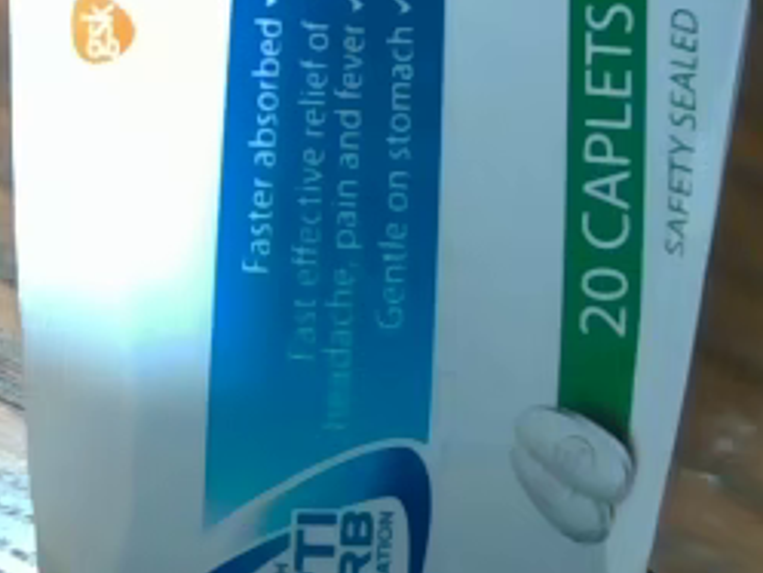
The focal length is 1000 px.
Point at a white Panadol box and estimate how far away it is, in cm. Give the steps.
Pixel: (372, 154)
Endpoints: (28, 359), (682, 403)
Apparent span = sqrt((682 - 28)^2 + (403 - 359)^2) = 655 px
Actual span: about 4.5 cm
Depth = focal length * actual span / apparent span = 1000 * 4.5 / 655 = 6.9 cm
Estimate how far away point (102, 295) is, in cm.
6.7
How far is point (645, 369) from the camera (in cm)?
6.7
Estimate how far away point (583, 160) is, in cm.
6.6
